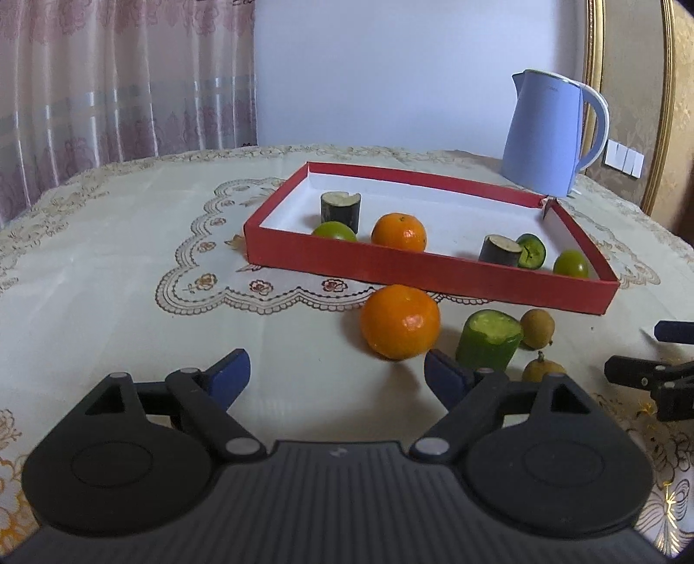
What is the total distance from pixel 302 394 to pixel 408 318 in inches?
2.59

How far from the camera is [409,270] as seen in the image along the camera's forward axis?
0.223m

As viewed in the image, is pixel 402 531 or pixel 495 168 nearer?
pixel 402 531

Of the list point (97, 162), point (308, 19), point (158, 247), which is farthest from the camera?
point (308, 19)

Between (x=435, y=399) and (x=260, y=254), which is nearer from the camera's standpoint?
(x=435, y=399)

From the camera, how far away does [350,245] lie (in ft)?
0.720

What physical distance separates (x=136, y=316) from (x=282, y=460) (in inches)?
7.28

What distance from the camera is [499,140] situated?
1.002 m

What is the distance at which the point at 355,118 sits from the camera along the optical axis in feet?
3.594

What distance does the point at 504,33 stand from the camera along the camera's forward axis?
75.6cm

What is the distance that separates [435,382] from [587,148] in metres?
1.082

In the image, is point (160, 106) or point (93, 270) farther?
point (160, 106)

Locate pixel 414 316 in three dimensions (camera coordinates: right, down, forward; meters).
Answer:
(0.038, 0.021, 0.163)

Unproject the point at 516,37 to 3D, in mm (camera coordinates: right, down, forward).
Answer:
(589, -798, 747)

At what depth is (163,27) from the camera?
62.3cm

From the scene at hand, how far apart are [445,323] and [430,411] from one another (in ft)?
0.238

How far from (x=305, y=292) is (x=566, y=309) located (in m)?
0.209

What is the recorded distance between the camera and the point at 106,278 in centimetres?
22.1

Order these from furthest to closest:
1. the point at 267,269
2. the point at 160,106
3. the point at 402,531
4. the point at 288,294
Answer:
the point at 160,106
the point at 267,269
the point at 288,294
the point at 402,531

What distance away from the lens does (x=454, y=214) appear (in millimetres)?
349

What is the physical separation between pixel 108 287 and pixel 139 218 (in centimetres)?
13.8

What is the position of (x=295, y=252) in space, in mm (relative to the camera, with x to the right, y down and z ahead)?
(-32, -17, 232)

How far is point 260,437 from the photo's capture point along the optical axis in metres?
0.131
